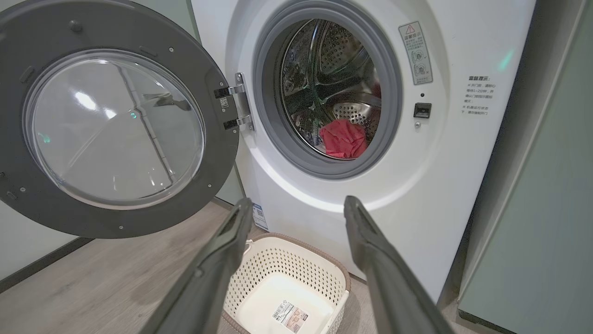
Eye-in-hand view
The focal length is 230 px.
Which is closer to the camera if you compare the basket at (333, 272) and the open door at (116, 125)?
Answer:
Pretty sure it's the open door.
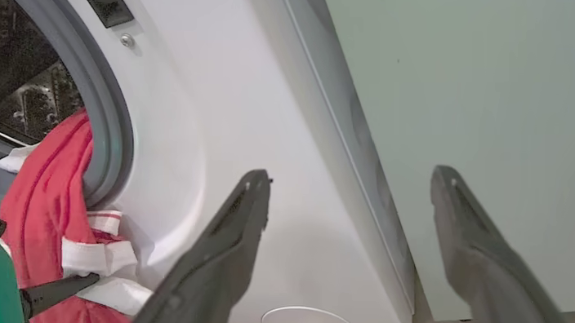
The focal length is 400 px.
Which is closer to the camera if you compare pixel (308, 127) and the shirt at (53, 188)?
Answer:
Pretty sure it's pixel (308, 127).
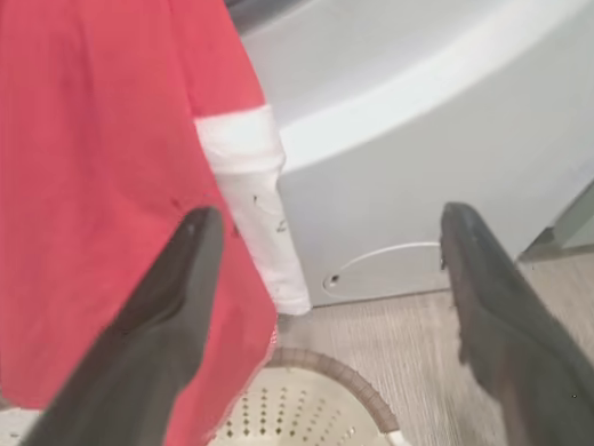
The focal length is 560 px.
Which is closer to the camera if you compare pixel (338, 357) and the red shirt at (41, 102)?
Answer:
Pretty sure it's the red shirt at (41, 102).
